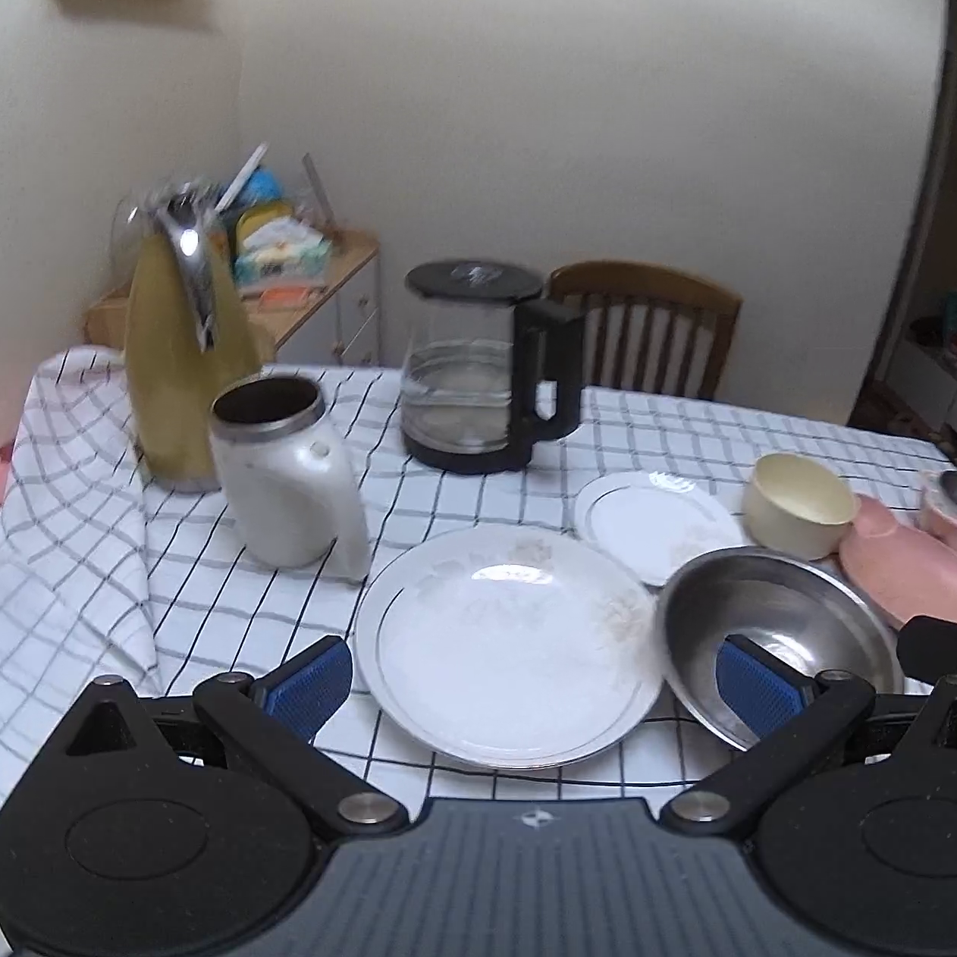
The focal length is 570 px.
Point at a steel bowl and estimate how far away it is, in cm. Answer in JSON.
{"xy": [779, 600], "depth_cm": 41.2}
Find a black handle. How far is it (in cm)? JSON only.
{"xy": [539, 322], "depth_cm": 44.5}
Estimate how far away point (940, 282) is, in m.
2.413
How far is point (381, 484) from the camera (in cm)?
51.5
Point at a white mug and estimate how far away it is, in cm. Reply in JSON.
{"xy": [282, 459], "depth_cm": 34.6}
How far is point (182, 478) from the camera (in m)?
0.463
